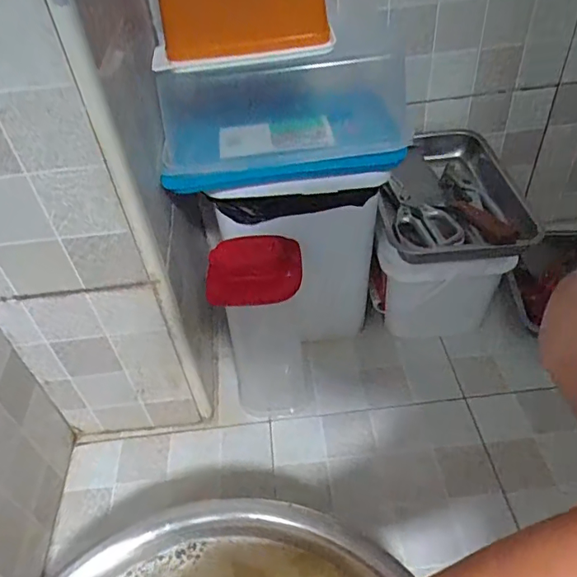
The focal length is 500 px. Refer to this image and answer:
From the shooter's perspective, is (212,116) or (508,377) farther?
(508,377)

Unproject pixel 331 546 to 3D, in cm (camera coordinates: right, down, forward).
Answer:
(4.3, 25.9, 50.2)

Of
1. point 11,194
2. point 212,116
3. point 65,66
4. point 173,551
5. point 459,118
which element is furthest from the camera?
point 459,118

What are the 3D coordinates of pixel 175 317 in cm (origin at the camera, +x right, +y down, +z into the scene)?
(-13.7, 3.6, 60.9)

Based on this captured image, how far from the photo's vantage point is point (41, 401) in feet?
2.190

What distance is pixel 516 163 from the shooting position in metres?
0.911

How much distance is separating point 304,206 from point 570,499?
49.4 cm

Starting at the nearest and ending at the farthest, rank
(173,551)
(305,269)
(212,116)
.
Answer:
(173,551)
(212,116)
(305,269)

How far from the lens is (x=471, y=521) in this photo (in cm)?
62.1

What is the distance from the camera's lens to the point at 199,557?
1.691 ft

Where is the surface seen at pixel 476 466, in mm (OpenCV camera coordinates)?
(251, 239, 670)

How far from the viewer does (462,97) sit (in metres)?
0.812

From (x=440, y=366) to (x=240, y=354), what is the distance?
1.028ft

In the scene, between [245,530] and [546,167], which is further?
[546,167]

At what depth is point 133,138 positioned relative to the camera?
56.9cm

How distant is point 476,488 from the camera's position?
2.126ft

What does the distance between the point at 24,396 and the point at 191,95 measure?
41.9 cm

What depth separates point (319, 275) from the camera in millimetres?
740

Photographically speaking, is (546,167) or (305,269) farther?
(546,167)

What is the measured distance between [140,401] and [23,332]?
187mm

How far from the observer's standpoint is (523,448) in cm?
68.6

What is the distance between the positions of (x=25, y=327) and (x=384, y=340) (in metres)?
0.513

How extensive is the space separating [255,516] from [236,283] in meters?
0.250
